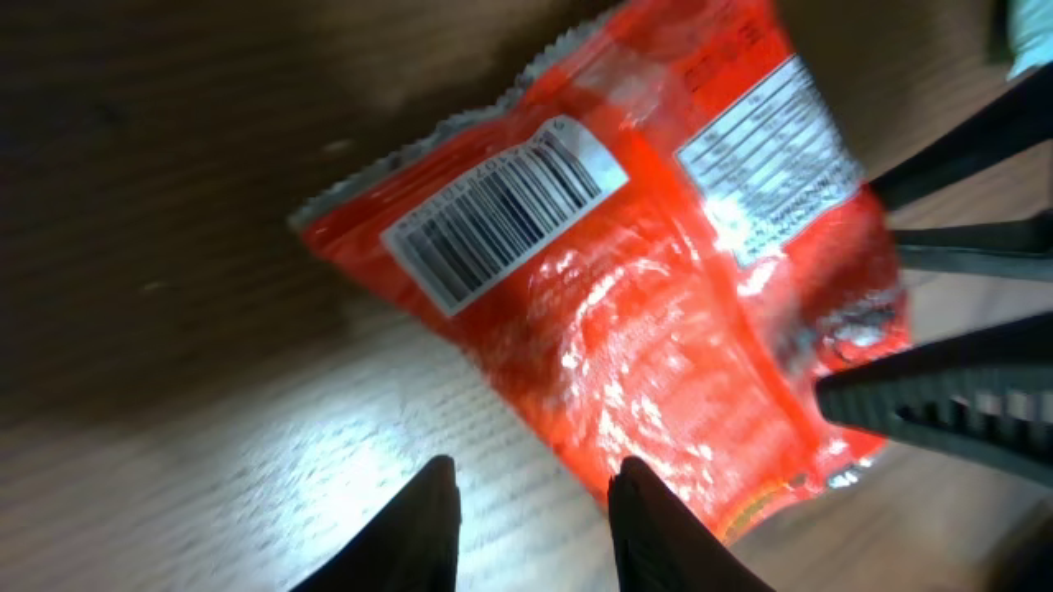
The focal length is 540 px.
is the small barcode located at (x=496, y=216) more than 4.8 centimetres across
Answer:
no
what move in the camera's directions, left/right, up/down and forward/back, gets the red snack bag located at (x=622, y=231) to where the small barcode located at (x=496, y=216) is?
Answer:
2.5 centimetres to the left / 0.2 centimetres up / 0.7 centimetres back
